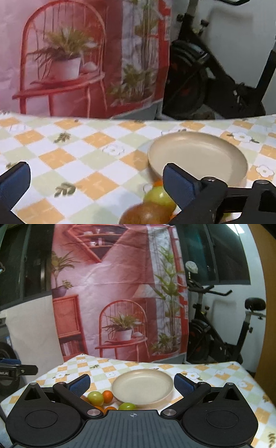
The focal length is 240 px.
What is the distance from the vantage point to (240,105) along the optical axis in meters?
1.312

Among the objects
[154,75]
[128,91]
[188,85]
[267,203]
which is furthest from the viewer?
[188,85]

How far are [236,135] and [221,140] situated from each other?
4.13 inches

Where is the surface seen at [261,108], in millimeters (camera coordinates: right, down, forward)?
(724, -18, 1283)

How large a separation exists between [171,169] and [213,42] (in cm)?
166.5

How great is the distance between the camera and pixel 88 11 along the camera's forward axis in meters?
0.944

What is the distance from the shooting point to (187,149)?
1.626ft

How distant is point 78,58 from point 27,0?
1.088ft

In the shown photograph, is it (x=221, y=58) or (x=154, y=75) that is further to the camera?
(x=221, y=58)

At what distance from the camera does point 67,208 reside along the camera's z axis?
13.11 inches

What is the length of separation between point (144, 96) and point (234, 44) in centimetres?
73.0

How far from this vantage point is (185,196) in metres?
0.113

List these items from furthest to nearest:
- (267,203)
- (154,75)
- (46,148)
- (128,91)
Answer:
(154,75) > (128,91) > (46,148) > (267,203)

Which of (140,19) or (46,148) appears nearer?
(46,148)

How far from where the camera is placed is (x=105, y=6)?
1.004 metres

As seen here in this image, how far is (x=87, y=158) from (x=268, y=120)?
0.553 m

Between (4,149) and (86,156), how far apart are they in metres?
0.176

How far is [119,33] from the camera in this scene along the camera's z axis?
44.06 inches

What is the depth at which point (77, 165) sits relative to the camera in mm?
432

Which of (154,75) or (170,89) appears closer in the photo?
(154,75)

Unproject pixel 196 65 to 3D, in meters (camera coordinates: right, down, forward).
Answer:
(0.354, -0.274, 1.420)

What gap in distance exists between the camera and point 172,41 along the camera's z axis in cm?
152.2

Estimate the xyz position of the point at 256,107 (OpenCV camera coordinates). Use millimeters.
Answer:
(673, -25, 1262)
